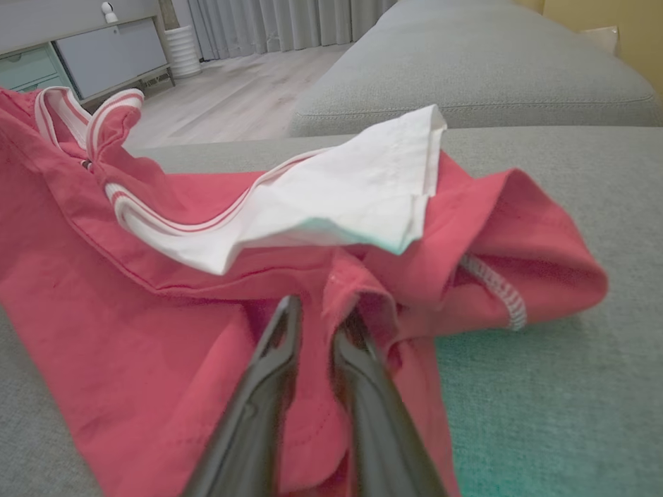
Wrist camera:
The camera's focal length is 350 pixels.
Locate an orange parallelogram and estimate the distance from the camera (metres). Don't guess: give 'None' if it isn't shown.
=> None
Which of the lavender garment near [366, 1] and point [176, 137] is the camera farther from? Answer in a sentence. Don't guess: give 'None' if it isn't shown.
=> None
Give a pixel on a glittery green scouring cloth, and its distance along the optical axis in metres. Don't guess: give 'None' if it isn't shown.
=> None
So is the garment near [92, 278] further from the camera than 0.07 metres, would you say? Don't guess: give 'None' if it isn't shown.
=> yes
